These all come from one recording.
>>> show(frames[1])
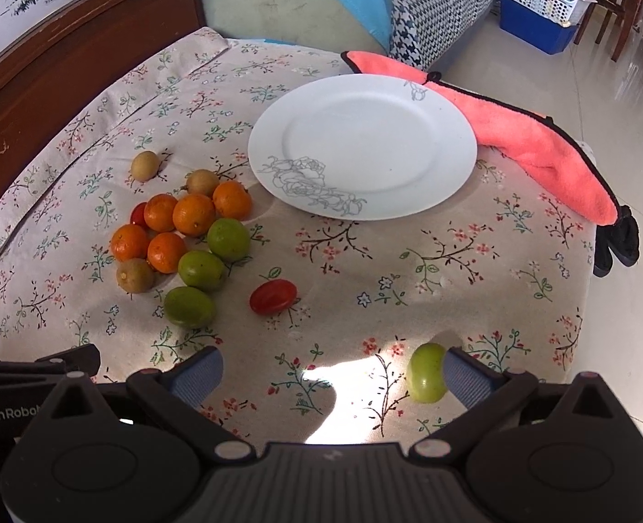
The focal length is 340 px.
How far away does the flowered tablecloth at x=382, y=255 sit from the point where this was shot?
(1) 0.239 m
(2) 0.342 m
1
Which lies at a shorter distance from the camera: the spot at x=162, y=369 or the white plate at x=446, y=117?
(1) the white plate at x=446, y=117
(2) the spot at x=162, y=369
2
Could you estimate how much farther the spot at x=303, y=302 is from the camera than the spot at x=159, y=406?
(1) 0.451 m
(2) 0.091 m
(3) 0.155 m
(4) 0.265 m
3
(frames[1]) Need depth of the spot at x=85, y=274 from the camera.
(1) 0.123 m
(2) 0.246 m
2
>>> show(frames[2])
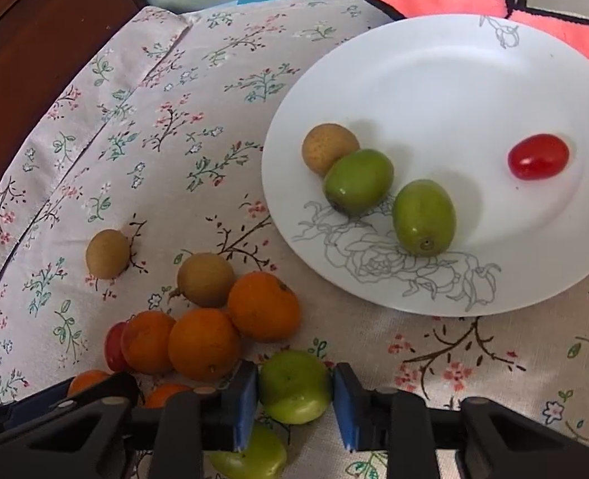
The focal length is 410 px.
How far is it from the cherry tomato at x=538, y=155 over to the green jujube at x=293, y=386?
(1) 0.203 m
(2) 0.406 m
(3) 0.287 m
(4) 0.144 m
4
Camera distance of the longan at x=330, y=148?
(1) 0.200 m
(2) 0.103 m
1
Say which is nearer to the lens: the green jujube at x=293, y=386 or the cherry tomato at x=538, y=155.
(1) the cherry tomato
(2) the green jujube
2
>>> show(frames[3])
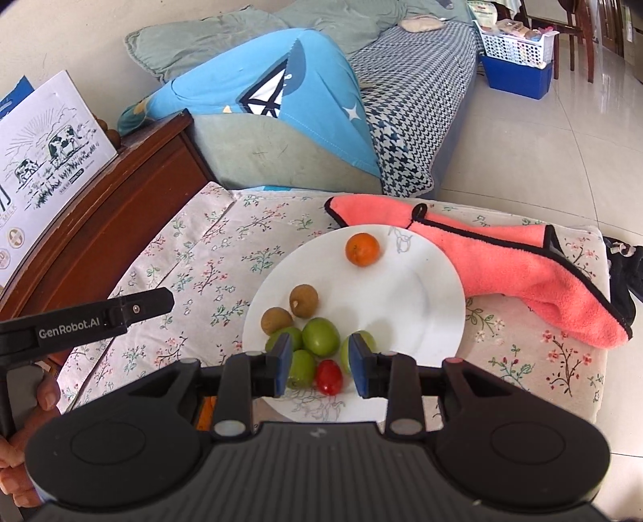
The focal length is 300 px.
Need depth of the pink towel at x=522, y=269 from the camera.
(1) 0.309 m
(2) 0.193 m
2
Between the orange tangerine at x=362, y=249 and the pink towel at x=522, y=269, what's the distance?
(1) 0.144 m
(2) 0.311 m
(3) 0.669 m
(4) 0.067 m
1
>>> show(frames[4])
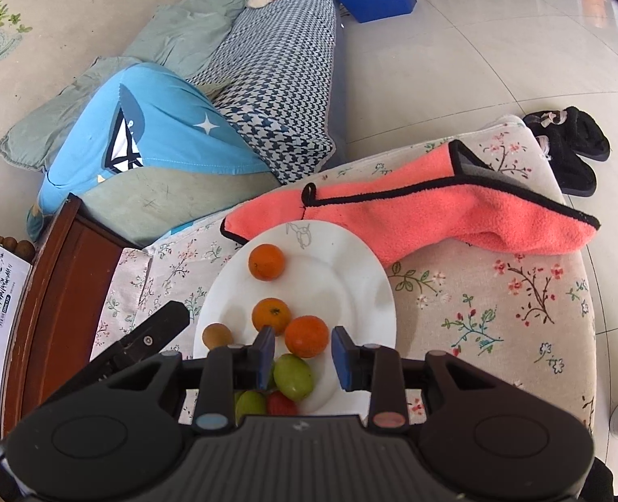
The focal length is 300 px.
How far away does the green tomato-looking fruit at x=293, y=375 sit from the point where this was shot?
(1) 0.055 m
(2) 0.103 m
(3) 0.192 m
3
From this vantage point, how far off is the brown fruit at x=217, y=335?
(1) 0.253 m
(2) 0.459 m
1
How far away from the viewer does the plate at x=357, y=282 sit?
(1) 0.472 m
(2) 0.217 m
2
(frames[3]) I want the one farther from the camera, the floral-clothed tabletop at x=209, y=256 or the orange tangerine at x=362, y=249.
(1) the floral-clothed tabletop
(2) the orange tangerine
1
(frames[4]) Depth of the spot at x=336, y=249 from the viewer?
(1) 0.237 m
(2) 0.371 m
1
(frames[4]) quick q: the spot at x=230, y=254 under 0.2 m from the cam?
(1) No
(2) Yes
1
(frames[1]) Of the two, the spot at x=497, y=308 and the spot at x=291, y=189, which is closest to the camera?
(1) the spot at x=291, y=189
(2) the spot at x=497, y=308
2
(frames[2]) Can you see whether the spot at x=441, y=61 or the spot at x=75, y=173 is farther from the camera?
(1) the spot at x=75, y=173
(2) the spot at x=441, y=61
1
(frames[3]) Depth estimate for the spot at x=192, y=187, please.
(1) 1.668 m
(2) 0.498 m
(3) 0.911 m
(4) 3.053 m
2
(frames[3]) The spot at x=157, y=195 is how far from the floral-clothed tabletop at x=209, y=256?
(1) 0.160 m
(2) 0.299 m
1
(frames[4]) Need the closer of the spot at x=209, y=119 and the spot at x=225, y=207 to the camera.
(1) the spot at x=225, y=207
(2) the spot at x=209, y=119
2
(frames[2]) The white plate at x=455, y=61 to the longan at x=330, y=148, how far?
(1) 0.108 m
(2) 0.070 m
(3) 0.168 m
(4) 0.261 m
1
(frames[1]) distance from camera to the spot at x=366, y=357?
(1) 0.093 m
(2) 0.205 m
2
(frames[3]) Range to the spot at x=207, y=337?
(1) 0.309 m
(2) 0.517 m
1
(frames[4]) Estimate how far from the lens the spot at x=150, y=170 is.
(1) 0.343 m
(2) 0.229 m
1
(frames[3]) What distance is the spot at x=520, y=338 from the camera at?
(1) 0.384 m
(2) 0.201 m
2
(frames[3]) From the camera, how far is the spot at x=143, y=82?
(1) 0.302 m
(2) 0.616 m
2
